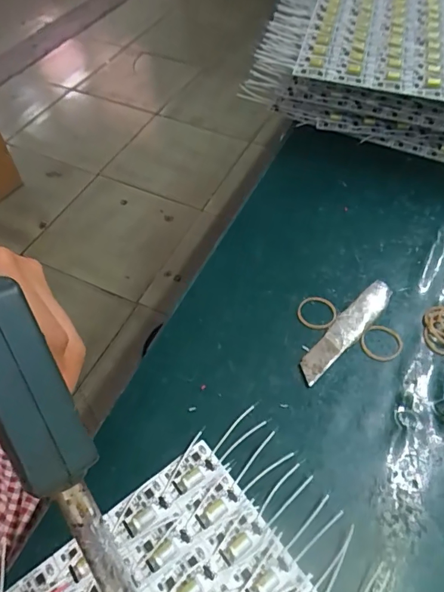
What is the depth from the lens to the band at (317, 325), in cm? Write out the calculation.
Opposite edges: (296, 313), (337, 313)
True span across the view ≈ 3.2 cm
Apparent span = 337 - 296 = 41 px
Focal length ≈ 440 px
Depth = focal length × true span / apparent span = 440 × 3.2 / 41 = 34.3 cm
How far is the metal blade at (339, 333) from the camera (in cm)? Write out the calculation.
Opposite edges: (386, 284), (304, 378)
True span across the view ≈ 9.3 cm
Apparent span = √((386 - 304)² + (378 - 284)²) = 125 px
Depth = focal length × true span / apparent span = 440 × 9.3 / 125 = 32.7 cm
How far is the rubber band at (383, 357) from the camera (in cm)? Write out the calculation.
Opposite edges: (359, 343), (403, 343)
True span across the view ≈ 3.3 cm
Apparent span = 403 - 359 = 44 px
Depth = focal length × true span / apparent span = 440 × 3.3 / 44 = 33.0 cm
